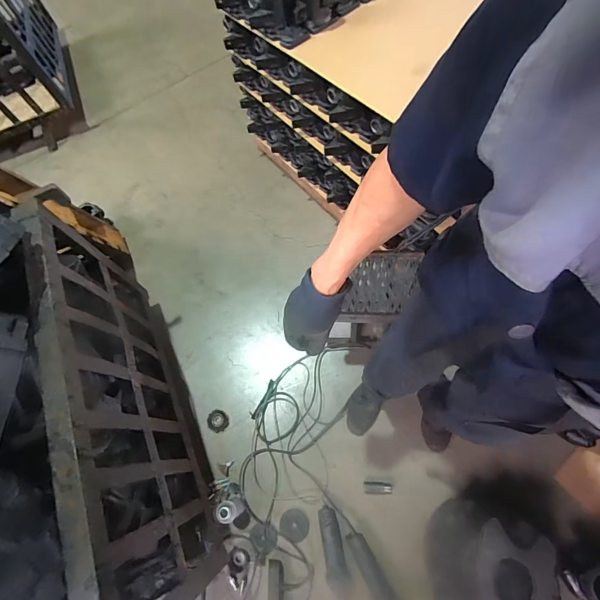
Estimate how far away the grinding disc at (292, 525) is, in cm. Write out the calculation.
Edge pixels: (294, 508), (294, 543)
Physical size ~ 11.4 cm
Apparent size = 543 - 508 = 35 px
Focal length ~ 340 px
Depth = focal length * physical size / apparent size = 340 * 11.4 / 35 = 110.7 cm
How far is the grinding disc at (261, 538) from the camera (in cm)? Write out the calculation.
Edge pixels: (263, 523), (263, 556)
Physical size ~ 10.8 cm
Apparent size = 556 - 523 = 33 px
Depth = focal length * physical size / apparent size = 340 * 10.8 / 33 = 111.3 cm
